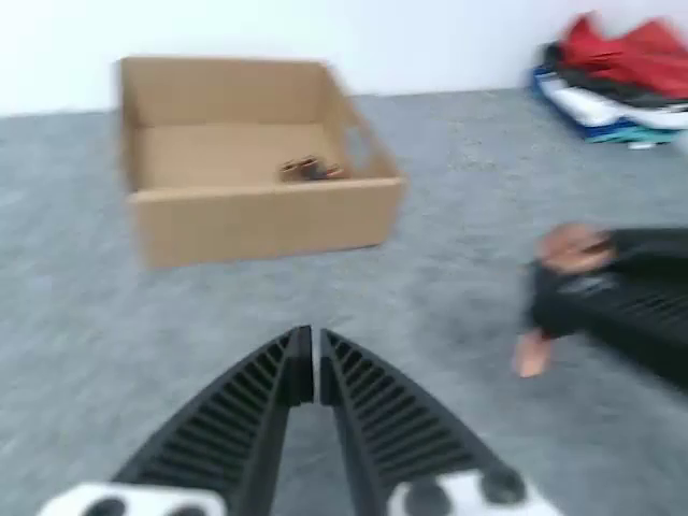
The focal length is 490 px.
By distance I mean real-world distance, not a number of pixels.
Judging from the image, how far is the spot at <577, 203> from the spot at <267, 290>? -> 297 millimetres
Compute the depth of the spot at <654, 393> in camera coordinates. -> 339 millimetres
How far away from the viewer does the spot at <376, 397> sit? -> 96 millimetres
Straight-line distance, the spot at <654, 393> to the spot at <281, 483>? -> 270 millimetres
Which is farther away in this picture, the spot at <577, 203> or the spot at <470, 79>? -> the spot at <470, 79>
